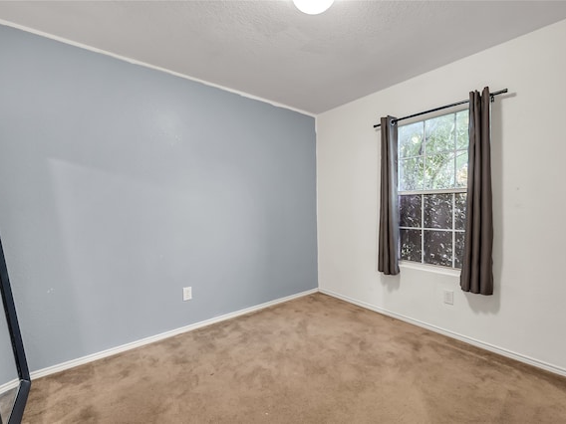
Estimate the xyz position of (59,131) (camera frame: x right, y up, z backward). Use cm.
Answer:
(-158, 57, -198)

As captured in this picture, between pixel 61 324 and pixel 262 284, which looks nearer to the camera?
pixel 61 324

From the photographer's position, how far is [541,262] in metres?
1.81

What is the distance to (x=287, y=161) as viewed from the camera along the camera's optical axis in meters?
3.26

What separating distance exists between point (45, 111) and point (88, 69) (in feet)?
1.46

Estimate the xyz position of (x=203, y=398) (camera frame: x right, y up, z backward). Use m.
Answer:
(-0.48, -1.14, -1.67)

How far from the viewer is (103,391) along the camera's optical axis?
1.76 metres

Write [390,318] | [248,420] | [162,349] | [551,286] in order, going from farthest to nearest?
[390,318] > [162,349] > [551,286] > [248,420]

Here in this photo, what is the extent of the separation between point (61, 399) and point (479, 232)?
9.93 feet

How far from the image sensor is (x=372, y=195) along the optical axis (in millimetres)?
2905

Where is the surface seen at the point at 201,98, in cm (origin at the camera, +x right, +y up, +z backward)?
(-77, 109, -261)

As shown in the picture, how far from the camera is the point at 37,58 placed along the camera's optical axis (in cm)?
191

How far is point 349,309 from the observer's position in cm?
298

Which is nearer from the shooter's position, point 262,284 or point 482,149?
point 482,149

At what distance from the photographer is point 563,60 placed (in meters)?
1.69

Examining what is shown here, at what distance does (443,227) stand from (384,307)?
3.39 ft

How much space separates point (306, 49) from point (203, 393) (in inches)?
98.7

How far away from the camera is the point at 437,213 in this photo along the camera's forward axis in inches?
96.6

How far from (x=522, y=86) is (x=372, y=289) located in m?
2.18

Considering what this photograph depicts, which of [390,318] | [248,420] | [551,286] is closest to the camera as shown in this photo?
[248,420]

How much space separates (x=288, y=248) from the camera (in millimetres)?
3279

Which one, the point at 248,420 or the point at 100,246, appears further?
the point at 100,246

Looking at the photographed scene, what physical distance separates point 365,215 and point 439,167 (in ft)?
2.93
